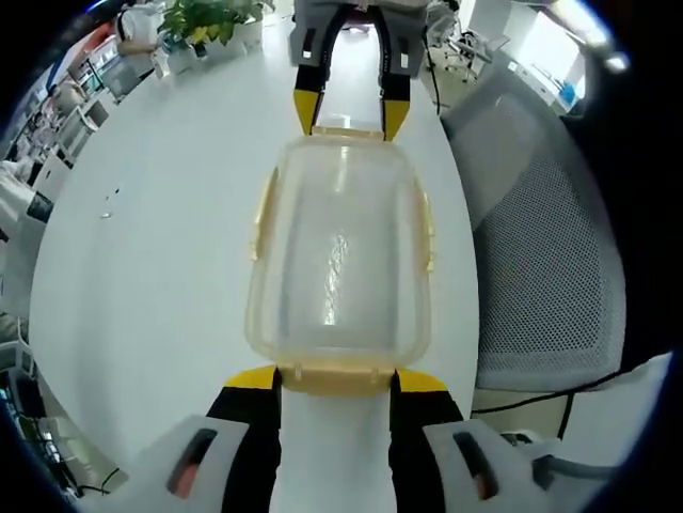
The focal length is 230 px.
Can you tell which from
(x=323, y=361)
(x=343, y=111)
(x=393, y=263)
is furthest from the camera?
(x=343, y=111)

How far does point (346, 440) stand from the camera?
0.573ft

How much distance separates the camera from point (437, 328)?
21.3 cm

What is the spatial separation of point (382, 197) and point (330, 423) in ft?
0.73

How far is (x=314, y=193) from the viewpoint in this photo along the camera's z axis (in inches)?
7.93

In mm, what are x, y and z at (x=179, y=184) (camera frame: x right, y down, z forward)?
(-237, -119, 259)

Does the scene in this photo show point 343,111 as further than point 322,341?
Yes

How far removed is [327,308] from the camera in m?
0.17

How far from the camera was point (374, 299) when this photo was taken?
17.4 centimetres

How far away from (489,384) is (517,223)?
19.5 centimetres

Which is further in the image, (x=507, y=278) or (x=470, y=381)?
(x=507, y=278)

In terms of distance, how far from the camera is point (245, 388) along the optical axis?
8.1cm

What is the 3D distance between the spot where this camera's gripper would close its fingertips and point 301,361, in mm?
24

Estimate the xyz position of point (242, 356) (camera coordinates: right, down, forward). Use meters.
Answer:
(-0.096, 0.091, 0.197)

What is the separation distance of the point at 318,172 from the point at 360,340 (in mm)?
154

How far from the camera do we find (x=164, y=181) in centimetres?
26.2

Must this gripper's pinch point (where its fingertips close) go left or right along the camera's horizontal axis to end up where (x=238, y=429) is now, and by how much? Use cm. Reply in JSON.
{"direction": "left", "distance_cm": 3.1}

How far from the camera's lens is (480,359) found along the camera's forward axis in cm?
20.9

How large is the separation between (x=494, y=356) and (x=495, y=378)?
27 mm

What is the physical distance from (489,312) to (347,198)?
214 millimetres

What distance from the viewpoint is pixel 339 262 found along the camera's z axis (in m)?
0.18

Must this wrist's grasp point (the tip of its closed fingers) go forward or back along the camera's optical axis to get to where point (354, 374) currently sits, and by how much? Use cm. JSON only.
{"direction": "back", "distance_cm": 1.9}

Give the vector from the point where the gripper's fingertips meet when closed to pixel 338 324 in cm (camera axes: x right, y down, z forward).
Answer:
(0.2, -0.6, 4.1)

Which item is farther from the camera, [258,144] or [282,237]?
[258,144]

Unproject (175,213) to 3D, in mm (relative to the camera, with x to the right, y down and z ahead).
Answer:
(-224, -70, 244)

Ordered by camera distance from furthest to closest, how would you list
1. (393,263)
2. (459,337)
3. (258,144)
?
(258,144)
(459,337)
(393,263)

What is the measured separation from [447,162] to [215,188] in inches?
13.05
